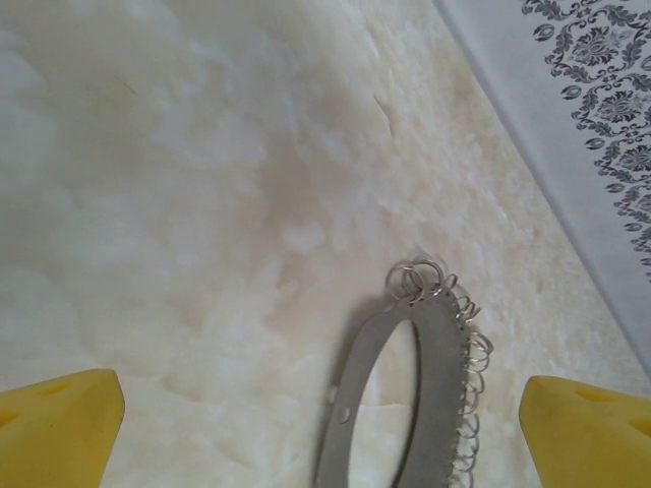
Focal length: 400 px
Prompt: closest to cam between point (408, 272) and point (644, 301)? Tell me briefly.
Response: Comparing point (408, 272) with point (644, 301), the nearer to the camera is point (408, 272).

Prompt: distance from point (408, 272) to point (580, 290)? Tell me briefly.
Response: The vector from point (408, 272) to point (580, 290) has a length of 28.2 centimetres.

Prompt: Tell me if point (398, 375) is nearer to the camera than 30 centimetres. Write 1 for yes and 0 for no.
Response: 1

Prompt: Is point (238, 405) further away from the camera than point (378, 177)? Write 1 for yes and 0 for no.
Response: 0

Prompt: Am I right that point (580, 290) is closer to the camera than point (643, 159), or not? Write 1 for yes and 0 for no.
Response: 0

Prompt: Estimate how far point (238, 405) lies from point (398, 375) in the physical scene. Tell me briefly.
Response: Measured point to point, point (398, 375) and point (238, 405) are 10.5 centimetres apart.

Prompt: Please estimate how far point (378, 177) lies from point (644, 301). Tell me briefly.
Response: The straight-line distance between point (378, 177) and point (644, 301) is 46.4 centimetres.

